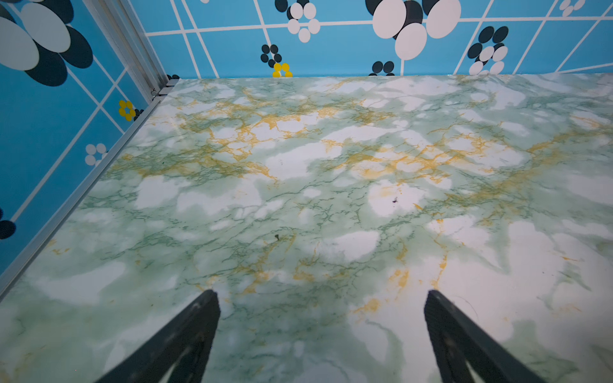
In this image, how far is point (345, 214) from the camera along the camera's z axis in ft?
0.68

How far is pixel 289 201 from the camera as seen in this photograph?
8.53 inches

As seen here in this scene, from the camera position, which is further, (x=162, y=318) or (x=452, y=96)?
(x=452, y=96)

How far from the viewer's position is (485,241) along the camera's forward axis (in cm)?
18.7

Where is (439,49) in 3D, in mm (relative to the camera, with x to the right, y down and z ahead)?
(219, -218, 383)

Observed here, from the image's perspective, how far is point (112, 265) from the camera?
0.18 meters

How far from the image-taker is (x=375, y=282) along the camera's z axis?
16.8 cm

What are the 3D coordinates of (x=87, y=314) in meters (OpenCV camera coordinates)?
(-0.169, 0.092, 0.158)

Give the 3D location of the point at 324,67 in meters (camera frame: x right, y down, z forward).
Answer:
(0.014, -0.195, 0.394)

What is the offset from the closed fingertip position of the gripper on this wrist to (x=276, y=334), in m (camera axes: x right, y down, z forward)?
(-0.028, 0.050, 0.054)

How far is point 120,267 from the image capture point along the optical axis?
17.8 cm

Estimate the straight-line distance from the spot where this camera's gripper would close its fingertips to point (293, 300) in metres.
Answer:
0.08

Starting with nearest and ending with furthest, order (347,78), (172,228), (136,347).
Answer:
(136,347), (172,228), (347,78)

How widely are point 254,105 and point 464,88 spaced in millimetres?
345

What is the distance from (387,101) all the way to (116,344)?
14.93 inches

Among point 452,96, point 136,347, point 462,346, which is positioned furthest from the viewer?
point 452,96

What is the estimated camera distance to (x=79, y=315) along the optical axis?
15.8 cm

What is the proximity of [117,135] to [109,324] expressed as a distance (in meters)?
0.27

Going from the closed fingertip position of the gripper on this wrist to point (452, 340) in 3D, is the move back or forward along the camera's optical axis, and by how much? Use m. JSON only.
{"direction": "back", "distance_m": 0.020}

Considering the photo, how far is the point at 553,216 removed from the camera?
0.661 feet

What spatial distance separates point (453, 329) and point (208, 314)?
9.5 centimetres

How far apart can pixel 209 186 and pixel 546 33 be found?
585mm

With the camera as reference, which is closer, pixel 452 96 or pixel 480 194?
pixel 480 194

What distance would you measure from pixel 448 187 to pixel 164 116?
0.39 m

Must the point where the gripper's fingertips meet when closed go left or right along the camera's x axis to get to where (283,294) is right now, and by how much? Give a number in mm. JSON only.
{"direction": "left", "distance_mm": 26}

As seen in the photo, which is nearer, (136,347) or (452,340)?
(452,340)

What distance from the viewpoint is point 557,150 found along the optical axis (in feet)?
0.84
